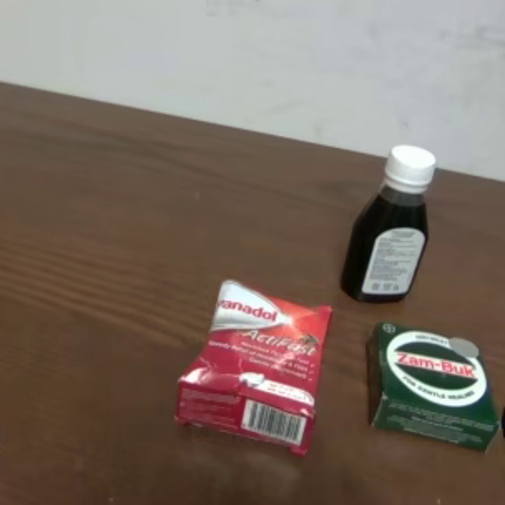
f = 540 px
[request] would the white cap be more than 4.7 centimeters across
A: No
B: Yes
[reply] A
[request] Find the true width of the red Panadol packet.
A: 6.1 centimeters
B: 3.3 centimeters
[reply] A
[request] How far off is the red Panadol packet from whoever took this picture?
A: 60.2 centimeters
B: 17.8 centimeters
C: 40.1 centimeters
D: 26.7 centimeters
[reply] D
